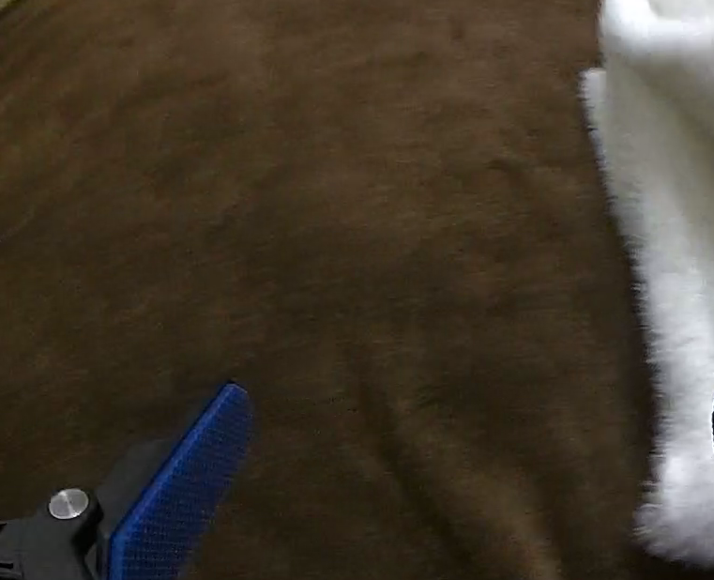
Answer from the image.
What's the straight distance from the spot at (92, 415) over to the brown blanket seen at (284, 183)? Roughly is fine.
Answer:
12 cm.
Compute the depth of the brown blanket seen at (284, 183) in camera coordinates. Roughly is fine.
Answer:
24 cm.
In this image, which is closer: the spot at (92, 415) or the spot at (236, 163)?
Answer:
The spot at (92, 415).
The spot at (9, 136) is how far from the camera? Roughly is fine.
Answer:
27 cm.
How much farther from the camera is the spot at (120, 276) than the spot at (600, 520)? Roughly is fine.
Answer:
6 cm.
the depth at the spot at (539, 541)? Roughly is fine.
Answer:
16 cm.
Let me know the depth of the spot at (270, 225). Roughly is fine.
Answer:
23 cm.
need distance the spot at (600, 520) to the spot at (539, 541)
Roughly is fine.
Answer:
2 cm.
